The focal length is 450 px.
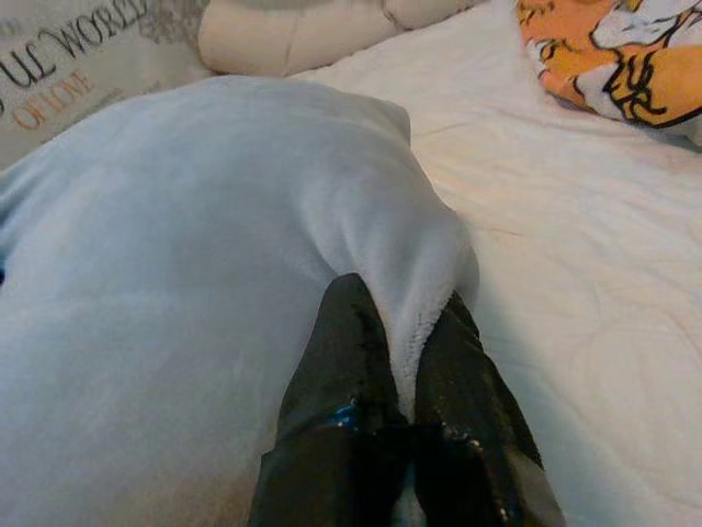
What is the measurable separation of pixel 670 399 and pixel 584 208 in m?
0.18

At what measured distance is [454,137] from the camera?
0.55 metres

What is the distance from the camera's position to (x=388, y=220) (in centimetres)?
9.6

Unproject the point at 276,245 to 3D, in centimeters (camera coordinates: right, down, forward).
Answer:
(-1.8, -0.4, 11.0)

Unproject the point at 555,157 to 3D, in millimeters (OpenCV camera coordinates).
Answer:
(201, -103, 436)

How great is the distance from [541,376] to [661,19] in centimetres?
51.1

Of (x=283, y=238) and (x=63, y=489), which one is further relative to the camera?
(x=283, y=238)

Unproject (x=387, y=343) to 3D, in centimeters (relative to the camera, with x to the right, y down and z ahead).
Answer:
(0.6, 1.3, 7.0)

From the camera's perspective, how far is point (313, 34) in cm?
104.3

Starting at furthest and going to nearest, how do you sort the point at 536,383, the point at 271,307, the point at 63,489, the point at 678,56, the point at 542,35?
the point at 542,35, the point at 678,56, the point at 536,383, the point at 271,307, the point at 63,489

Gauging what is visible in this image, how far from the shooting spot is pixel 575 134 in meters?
0.45

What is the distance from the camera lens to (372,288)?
3.22 inches

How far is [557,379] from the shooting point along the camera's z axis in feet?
0.87

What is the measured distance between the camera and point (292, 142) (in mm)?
133

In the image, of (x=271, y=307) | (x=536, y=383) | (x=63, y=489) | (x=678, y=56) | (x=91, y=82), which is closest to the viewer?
(x=63, y=489)

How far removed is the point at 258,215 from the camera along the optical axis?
0.12 meters

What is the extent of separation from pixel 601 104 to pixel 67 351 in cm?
49.4

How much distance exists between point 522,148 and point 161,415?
1.538ft

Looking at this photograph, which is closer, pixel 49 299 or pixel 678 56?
pixel 49 299

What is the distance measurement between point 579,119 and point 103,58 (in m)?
0.91

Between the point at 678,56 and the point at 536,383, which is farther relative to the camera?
the point at 678,56

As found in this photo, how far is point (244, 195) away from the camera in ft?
0.39

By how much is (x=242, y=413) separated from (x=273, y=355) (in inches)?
0.52
